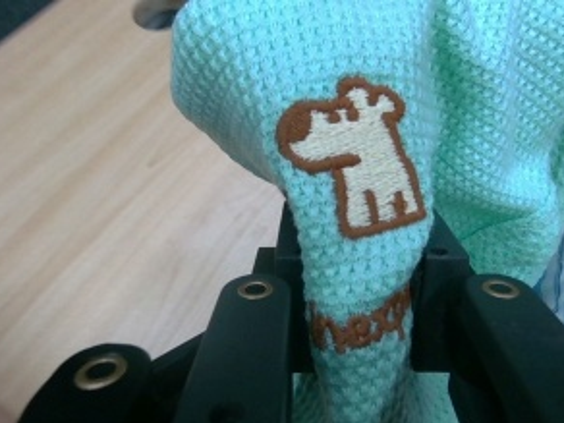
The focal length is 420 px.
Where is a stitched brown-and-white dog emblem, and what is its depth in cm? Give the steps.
Location: (337, 134)
Endpoints: (333, 100), (373, 233)
Apparent size = sqrt((373 - 333)^2 + (233 - 100)^2) = 139 px
Physical size ≈ 2.4 cm
Distance from the camera = focal length * physical size / apparent size = 420 * 2.4 / 139 = 7.3 cm
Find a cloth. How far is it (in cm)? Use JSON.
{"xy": [400, 107], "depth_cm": 7.6}
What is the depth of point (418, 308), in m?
0.081
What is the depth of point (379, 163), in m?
0.074
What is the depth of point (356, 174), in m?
0.073
